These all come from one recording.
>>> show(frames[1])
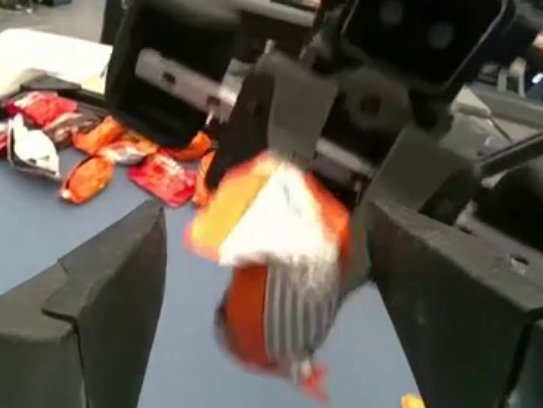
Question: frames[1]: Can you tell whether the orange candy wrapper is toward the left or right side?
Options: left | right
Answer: left

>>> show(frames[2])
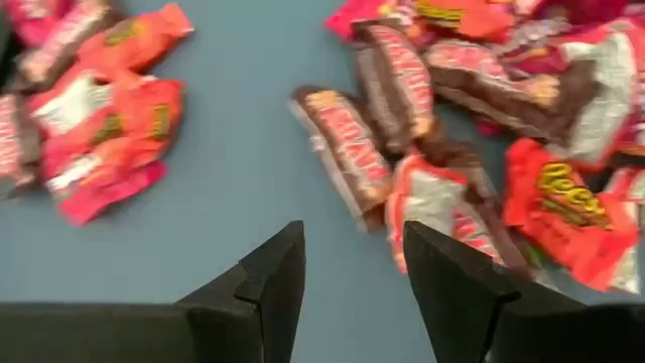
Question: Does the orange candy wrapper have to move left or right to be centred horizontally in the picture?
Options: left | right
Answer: right

